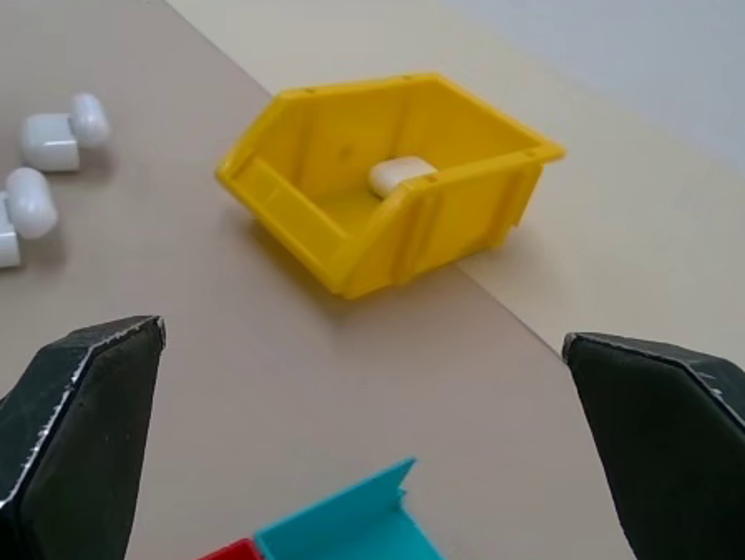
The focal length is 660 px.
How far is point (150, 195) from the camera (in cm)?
40.0
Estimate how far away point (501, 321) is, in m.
0.372
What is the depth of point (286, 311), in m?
0.342
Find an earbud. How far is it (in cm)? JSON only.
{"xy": [53, 137], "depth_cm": 39.0}
